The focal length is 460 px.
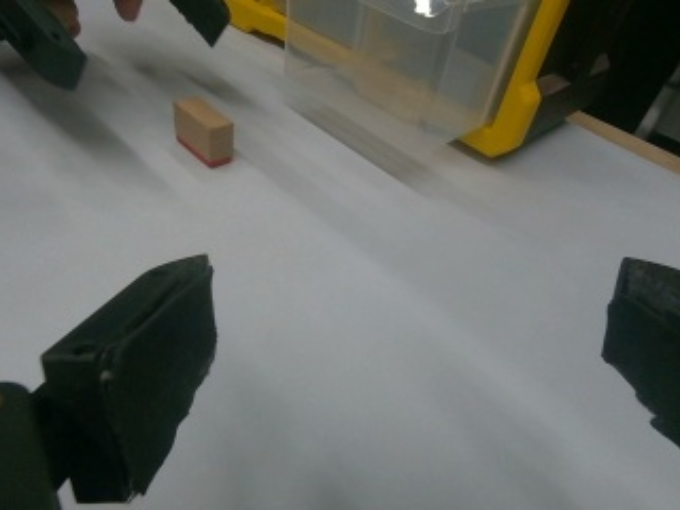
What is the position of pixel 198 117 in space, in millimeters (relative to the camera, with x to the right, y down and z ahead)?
(-73, -71, 242)

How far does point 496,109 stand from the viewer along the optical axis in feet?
0.912

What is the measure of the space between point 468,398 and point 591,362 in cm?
6.3

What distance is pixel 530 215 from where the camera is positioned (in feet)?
0.875

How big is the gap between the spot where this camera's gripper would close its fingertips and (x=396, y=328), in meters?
0.081

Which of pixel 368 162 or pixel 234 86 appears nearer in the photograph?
pixel 368 162

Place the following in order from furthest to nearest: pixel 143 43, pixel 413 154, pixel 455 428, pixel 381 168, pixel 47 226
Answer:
pixel 143 43
pixel 381 168
pixel 413 154
pixel 47 226
pixel 455 428

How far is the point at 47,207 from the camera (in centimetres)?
21.2

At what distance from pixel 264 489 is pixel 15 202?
170mm

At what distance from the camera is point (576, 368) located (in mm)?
186

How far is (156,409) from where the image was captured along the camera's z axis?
71 mm

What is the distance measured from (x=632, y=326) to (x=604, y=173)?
0.972ft

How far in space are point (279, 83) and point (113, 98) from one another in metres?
0.115

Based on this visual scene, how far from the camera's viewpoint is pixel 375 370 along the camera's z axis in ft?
0.564

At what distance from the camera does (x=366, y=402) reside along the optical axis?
0.162 metres

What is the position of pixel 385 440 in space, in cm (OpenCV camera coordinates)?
(1.5, 6.2, 15.2)

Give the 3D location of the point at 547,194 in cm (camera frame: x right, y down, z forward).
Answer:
(13.2, -3.9, 28.8)

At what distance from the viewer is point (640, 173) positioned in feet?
1.090

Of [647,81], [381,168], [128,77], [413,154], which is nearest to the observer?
[413,154]

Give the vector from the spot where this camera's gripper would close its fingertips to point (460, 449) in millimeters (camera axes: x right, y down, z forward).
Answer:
(26, 59, 41)

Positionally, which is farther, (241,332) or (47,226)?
(47,226)

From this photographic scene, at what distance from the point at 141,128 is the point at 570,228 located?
0.257 m

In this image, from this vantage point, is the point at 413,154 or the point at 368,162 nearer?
the point at 413,154

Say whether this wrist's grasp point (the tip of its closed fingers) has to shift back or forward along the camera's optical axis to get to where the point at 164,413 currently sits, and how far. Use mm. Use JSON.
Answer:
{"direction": "back", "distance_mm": 38}

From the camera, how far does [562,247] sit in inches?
9.79

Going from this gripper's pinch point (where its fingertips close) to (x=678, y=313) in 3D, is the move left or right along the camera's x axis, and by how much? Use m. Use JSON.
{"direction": "right", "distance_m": 0.036}

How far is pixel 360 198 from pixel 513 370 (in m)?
0.121
